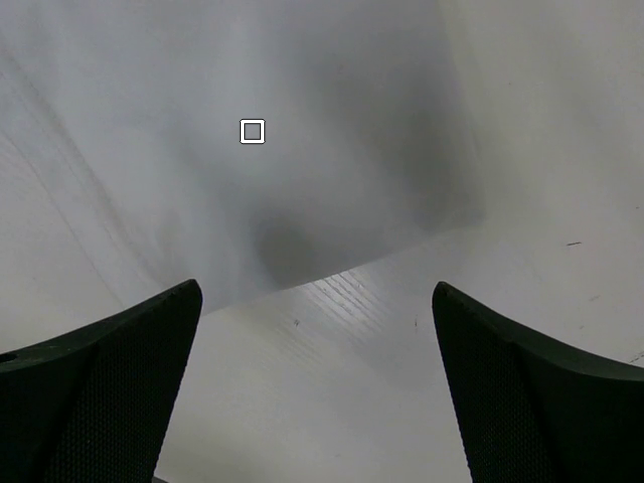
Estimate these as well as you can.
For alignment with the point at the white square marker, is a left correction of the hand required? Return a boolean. True
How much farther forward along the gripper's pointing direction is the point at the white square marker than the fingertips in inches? Roughly 2.6 inches
